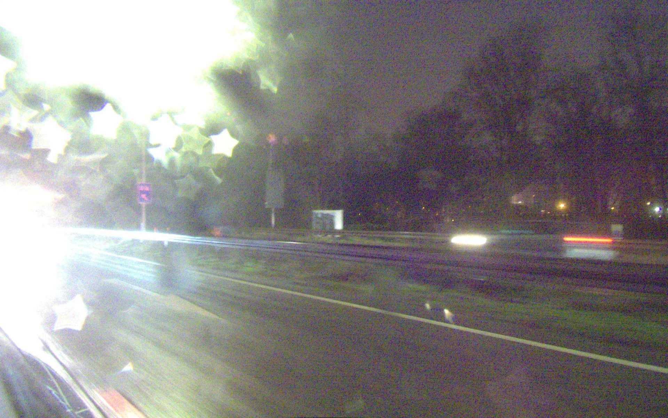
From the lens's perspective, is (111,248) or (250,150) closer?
(111,248)

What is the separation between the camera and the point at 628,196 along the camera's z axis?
24.0 meters

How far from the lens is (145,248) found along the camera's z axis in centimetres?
1359

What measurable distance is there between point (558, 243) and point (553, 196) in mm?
10357

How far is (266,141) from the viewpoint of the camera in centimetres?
6988

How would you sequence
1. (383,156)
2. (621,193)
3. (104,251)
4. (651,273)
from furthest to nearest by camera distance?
(383,156), (621,193), (104,251), (651,273)

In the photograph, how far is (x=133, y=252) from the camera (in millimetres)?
13895

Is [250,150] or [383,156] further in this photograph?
[383,156]

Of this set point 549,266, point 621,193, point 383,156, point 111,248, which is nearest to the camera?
point 549,266

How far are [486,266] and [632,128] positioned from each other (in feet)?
88.0

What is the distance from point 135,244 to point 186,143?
3705cm

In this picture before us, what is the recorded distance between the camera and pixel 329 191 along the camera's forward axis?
89.0ft

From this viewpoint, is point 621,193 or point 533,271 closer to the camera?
point 533,271

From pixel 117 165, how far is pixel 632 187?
1243 inches

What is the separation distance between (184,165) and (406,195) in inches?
1171

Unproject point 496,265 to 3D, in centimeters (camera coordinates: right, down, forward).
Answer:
(265, 89, 549)

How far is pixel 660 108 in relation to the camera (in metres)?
20.5

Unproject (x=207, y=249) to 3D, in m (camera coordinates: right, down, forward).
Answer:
(-4.64, 1.56, 13.23)

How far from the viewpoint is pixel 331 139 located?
26.6m

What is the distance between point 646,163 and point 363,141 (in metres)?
20.4

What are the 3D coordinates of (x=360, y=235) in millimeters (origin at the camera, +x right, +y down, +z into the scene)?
(1837, 1569, 20148)

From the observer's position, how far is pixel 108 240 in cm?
1830

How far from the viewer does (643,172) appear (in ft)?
74.9
